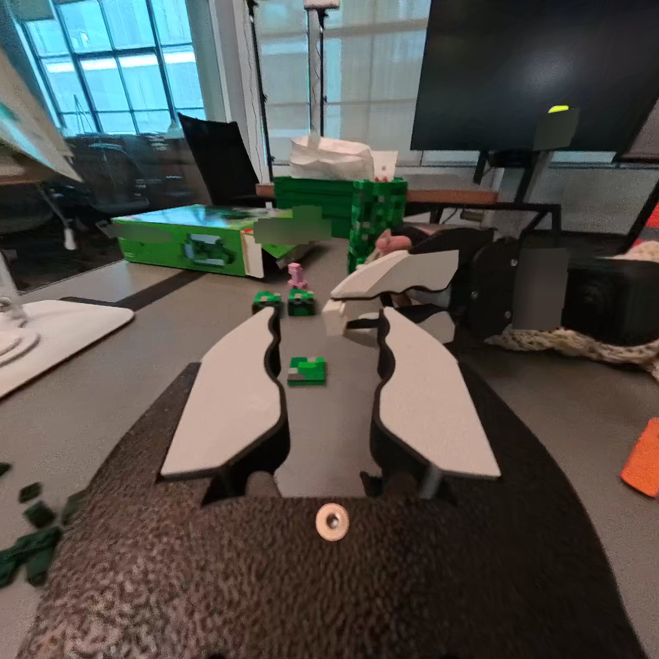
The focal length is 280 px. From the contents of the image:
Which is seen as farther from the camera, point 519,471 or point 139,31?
point 139,31

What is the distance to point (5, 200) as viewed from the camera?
2133mm

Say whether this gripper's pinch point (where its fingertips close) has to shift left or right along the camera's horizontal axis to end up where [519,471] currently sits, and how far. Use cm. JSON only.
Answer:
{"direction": "right", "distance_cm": 4.2}

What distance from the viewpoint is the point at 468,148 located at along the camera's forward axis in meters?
2.39

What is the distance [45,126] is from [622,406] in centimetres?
62.7

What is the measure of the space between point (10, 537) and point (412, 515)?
0.22 m

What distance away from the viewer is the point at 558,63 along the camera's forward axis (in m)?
2.02

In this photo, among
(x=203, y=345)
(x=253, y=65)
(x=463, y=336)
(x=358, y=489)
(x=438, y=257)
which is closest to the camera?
(x=358, y=489)

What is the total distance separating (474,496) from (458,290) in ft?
0.58

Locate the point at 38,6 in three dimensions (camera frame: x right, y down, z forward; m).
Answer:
(-3.937, -4.384, 3.747)

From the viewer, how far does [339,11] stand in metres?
3.17

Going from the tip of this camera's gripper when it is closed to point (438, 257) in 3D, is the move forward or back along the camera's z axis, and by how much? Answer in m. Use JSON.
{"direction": "forward", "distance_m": 0.042}

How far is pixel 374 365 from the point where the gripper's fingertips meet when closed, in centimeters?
13.7

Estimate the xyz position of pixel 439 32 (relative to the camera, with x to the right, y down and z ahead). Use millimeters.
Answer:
(830, -2244, 2086)

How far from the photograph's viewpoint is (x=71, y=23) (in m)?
3.77

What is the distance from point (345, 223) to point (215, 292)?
1.274 feet

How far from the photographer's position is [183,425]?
2.79 inches

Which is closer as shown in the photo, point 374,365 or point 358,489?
point 358,489

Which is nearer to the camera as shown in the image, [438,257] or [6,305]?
[438,257]

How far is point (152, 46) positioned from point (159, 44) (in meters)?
0.11

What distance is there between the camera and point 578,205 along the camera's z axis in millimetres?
3259

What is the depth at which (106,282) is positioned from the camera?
1.443 ft

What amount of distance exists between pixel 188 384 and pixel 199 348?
0.23 m

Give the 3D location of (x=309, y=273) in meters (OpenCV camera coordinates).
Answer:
(-0.035, -0.097, 0.480)

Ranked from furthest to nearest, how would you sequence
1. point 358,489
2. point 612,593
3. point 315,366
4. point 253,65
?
point 253,65, point 315,366, point 358,489, point 612,593

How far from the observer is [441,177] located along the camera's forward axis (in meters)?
1.40

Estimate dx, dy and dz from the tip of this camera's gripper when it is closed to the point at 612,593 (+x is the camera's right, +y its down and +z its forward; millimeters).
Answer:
(45, 52, -99)
